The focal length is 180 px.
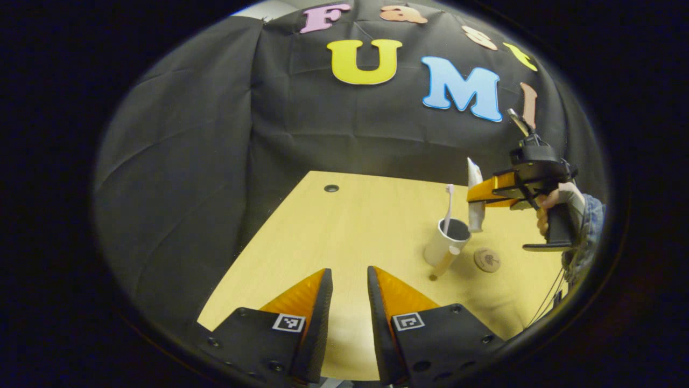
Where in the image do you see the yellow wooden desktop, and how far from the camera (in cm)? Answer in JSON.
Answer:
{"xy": [344, 231], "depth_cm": 47.3}

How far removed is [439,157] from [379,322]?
0.798m

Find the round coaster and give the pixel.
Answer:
[487,260]

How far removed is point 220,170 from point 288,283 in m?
0.707

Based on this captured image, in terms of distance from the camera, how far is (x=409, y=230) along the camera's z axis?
0.471 m

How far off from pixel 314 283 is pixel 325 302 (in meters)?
0.027

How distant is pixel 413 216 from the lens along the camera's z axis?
53.3 centimetres

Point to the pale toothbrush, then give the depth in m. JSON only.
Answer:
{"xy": [446, 221], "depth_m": 0.346}

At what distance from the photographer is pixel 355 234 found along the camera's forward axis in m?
0.464

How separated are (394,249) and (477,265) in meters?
0.247

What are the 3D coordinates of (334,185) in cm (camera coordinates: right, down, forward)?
(-4.6, -6.1, 73.1)

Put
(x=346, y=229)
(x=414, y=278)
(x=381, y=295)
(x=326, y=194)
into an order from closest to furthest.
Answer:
1. (x=381, y=295)
2. (x=414, y=278)
3. (x=346, y=229)
4. (x=326, y=194)

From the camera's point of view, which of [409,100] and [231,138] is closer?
[409,100]

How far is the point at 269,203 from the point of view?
107.2 centimetres

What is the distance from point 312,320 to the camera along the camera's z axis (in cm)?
6.7

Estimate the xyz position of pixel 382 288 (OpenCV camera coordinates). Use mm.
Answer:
(27, 73, 105)

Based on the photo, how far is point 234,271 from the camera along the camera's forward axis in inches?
12.87

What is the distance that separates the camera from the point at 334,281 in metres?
0.326

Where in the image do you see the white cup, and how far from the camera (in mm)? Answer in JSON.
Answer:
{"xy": [448, 243], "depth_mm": 303}

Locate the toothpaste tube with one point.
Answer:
(476, 217)

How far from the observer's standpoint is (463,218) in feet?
1.668

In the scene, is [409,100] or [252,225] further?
[252,225]
